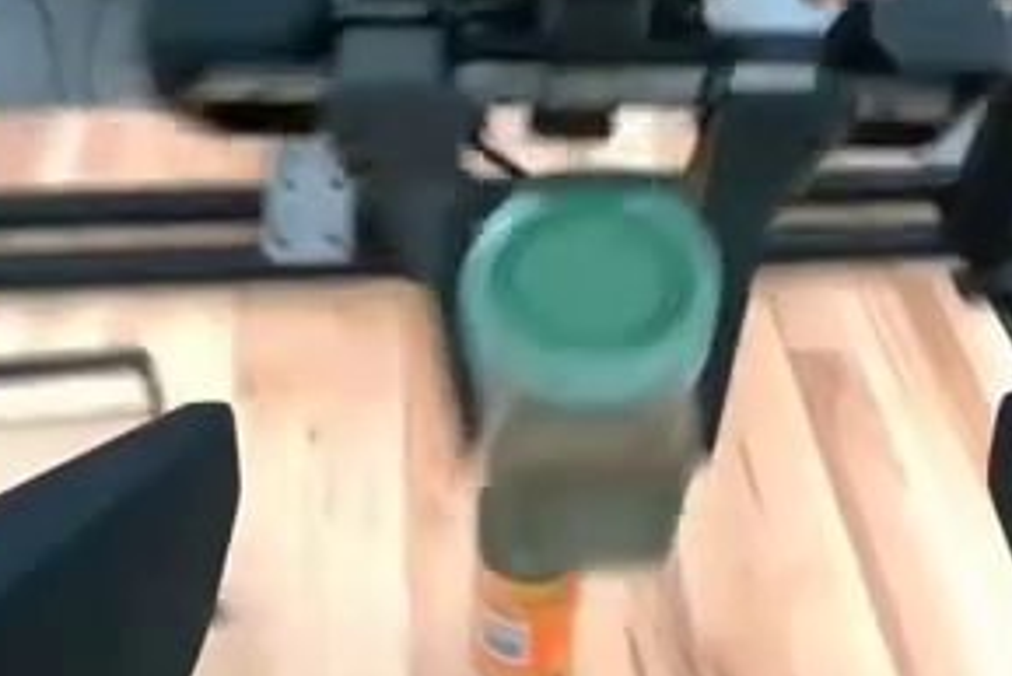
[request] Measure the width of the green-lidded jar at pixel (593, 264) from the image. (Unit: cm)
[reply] 4.0 cm
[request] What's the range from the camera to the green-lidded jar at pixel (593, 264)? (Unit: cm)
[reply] 20.4 cm
